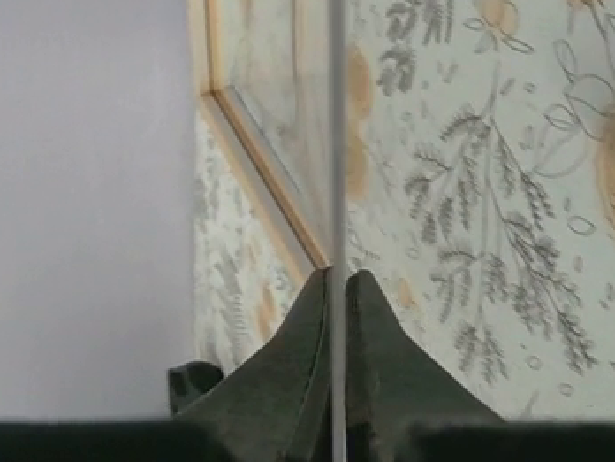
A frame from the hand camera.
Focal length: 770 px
Prompt: Checking: how far is the spot at pixel (350, 73) from my camera right now?
a: 55cm
b: 31cm
Response: b: 31cm

Prompt: What's the distance from my viewpoint to the spot at pixel (380, 300)?
a: 24cm
b: 12cm
c: 6cm
Response: b: 12cm

Prompt: closer to camera: the spot at pixel (257, 248) or the spot at pixel (136, 248)?
a: the spot at pixel (136, 248)
b: the spot at pixel (257, 248)
Response: b: the spot at pixel (257, 248)

Prompt: Please verify whether the lens is less than 20cm from the spot at pixel (458, 374).
a: Yes
b: No
Response: b: No

Prompt: Quick one: depth of the spot at pixel (241, 100)?
a: 49cm
b: 28cm
Response: a: 49cm

Prompt: how far is the spot at pixel (350, 73) from the spot at pixel (136, 248) in real life
a: 190cm
b: 374cm
c: 96cm
d: 49cm
Response: d: 49cm

